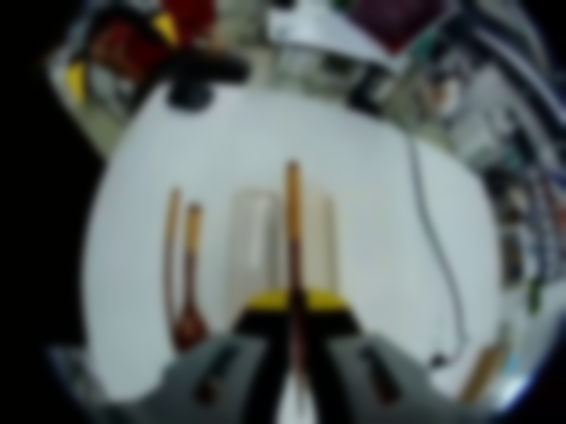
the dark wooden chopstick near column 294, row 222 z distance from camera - 12.6 centimetres
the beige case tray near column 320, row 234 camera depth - 22.1 centimetres
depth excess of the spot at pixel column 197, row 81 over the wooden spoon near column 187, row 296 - 8.1 centimetres
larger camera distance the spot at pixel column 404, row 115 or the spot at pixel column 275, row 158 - the spot at pixel column 404, row 115
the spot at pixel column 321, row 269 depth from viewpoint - 20.6 centimetres
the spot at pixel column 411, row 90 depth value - 137.2 centimetres
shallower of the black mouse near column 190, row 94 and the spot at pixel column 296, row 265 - the spot at pixel column 296, row 265
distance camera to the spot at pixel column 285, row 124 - 28.5 centimetres
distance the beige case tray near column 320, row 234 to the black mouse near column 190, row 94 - 30.2 centimetres
